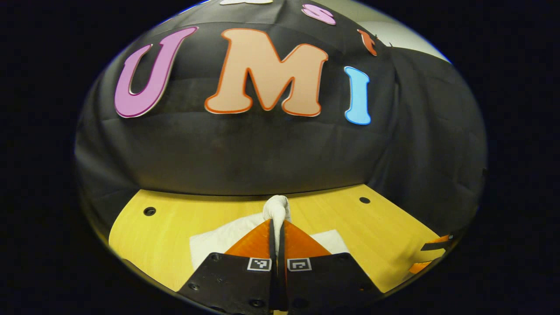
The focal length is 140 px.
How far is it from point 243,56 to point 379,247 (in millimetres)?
714

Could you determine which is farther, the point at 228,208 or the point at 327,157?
the point at 327,157

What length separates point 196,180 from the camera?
39.3cm

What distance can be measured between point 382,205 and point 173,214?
0.806 meters

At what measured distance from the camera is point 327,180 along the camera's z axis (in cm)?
54.3

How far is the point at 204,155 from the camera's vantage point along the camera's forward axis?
363mm

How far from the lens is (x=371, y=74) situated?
423mm

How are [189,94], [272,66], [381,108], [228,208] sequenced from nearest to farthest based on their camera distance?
[189,94], [272,66], [228,208], [381,108]

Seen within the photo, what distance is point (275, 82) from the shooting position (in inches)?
12.87

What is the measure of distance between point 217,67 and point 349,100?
45.5 cm

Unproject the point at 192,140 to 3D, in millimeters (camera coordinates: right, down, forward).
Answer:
(-238, -63, 327)

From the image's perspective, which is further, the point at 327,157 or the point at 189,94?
the point at 327,157

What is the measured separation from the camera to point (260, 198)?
0.497 metres

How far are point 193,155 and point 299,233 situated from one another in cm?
37.0

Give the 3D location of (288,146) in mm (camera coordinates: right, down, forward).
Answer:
(29, -49, 431)

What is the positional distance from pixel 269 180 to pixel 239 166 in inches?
4.62

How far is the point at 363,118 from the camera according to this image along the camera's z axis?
47.6 cm

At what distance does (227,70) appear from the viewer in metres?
0.268

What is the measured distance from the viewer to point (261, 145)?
0.404 m

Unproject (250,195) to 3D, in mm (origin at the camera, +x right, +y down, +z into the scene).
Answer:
(-110, 149, 497)

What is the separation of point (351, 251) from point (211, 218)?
423 millimetres

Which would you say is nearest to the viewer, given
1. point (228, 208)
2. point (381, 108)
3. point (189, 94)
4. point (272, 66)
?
point (189, 94)

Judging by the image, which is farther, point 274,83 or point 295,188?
point 295,188
